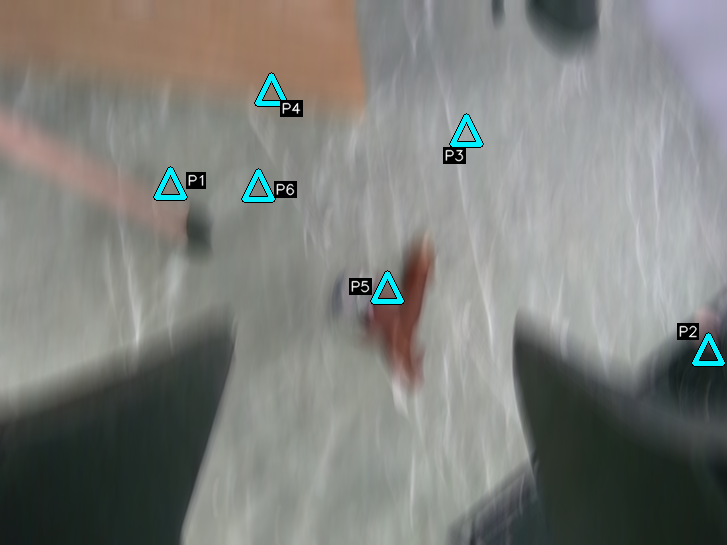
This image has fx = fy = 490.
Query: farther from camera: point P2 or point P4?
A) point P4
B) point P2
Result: B
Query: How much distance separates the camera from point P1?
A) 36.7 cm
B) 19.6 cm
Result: A
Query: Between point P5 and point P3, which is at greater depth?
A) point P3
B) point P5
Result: A
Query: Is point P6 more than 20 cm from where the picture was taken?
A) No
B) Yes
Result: B
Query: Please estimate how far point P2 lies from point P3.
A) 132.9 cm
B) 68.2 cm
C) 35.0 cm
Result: C
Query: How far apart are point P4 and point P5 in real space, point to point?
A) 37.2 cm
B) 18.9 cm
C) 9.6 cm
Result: B
